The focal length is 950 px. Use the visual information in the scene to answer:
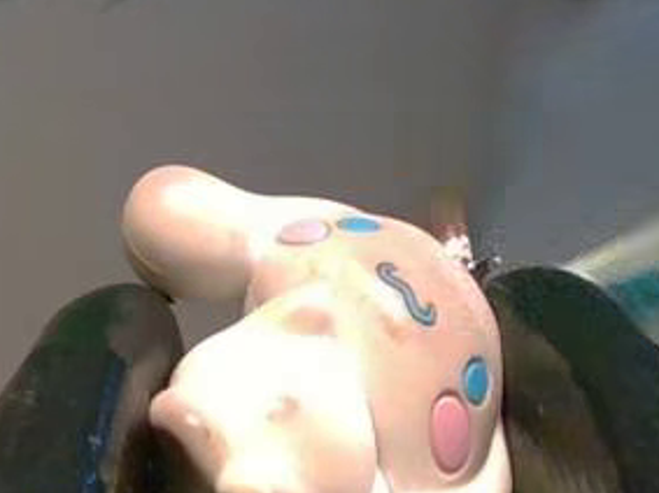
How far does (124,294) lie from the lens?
0.091m

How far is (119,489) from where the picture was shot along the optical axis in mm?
69

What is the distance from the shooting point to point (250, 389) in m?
0.080

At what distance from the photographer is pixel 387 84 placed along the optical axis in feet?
2.794

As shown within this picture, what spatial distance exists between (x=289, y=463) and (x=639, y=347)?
0.031 meters

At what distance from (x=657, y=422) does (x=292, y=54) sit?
731 mm

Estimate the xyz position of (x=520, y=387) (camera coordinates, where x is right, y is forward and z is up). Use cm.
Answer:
(1.7, 8.8, -1.3)

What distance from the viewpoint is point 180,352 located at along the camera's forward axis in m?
0.091

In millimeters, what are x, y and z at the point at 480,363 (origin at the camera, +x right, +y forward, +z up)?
(14, 88, -11)

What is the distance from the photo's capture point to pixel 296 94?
2.636ft

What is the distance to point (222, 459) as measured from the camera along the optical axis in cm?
7.6

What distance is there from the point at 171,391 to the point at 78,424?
12 mm

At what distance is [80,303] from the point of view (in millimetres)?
91

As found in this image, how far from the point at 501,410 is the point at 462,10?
2.620 ft

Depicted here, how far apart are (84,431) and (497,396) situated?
39 millimetres

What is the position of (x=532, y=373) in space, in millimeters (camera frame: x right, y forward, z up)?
(18, 87, -11)

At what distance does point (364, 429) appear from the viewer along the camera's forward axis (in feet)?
0.266

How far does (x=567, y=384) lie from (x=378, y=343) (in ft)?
0.052
